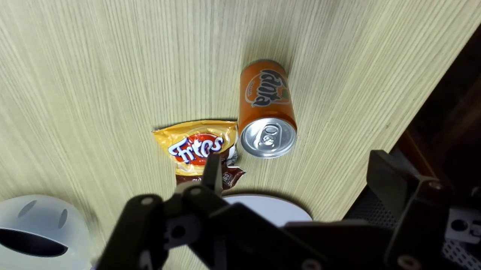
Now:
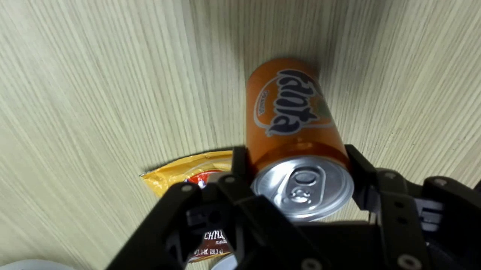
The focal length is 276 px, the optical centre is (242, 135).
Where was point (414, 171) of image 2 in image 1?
[341, 149]
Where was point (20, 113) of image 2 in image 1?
[74, 76]
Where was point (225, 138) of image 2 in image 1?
[217, 112]
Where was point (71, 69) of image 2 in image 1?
[121, 51]
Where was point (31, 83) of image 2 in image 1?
[90, 56]
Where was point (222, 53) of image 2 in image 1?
[225, 55]
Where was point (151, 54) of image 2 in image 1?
[178, 49]
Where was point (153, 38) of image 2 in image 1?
[182, 40]
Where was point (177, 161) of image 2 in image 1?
[180, 124]
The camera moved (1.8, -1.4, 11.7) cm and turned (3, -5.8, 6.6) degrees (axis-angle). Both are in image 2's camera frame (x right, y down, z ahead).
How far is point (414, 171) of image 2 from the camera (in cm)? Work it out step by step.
Match in image 1: (341, 149)
Lens distortion: small
Corrected for the turn = (341, 149) rotated by (-3, 5.8, -6.6) degrees = (376, 151)
Shift in x = 376 − 414 = -38 px
Pixels from centre = 376 − 242 = 134 px
Depth = (focal length × move right − pixels from centre × move ahead) / shift = (276 × 1.8 − 134 × 11.7) / (-38) = (496.8 − 1567.8) / (-38) = -1071 / (-38) = 28.2 cm
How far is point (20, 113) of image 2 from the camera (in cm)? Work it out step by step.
Match in image 1: (74, 76)
Lens distortion: small
Corrected for the turn = (74, 76) rotated by (-3, 5.8, -6.6) degrees = (107, 111)
Shift in x = 107 − 20 = 87 px
Pixels from centre = 107 − 242 = -135 px
Depth = (focal length × move right − pixels from centre × move ahead) / shift = (276 × 1.8 − (-135) × 11.7) / 87 = (496.8 − (-1579.5)) / 87 = 2076.3 / 87 = 23.9 cm
